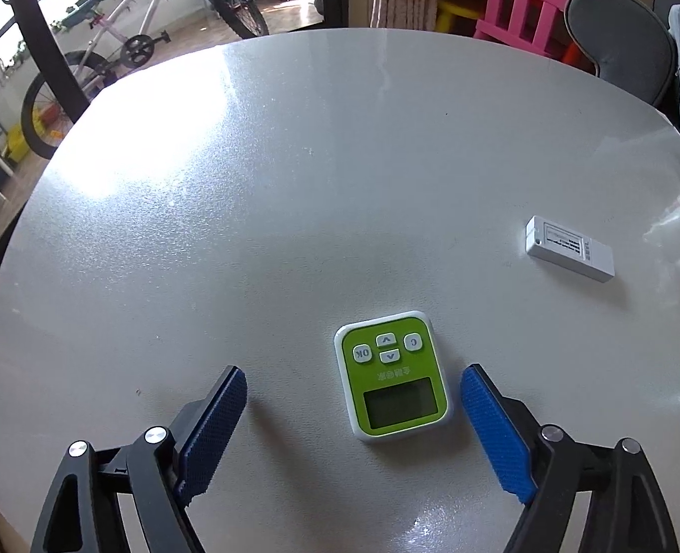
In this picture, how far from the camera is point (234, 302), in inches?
It's roughly 5.3 inches from the lens.
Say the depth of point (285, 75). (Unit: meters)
Its depth is about 0.218 meters.
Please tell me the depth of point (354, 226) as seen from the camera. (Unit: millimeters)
Maybe 147 millimeters.
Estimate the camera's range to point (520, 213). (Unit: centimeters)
I'd estimate 14.5 centimeters.
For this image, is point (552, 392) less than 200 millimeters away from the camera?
yes
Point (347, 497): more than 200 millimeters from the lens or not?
no
